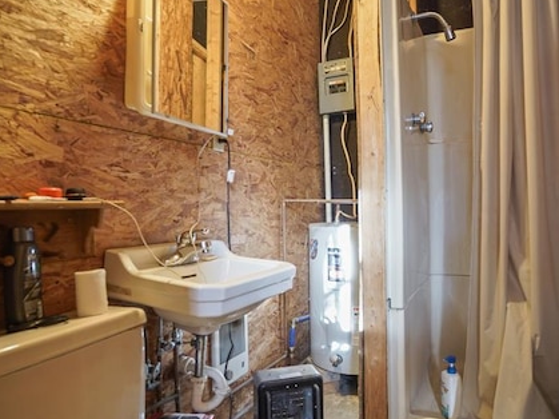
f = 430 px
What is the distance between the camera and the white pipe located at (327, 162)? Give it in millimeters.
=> 2231 millimeters
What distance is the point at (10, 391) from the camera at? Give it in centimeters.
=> 77.7 centimeters
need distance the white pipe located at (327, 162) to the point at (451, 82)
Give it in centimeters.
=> 73.6 centimeters
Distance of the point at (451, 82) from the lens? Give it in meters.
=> 1.762 meters
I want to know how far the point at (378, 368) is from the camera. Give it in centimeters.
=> 145.1 centimeters
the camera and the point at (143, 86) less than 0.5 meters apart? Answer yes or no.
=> no
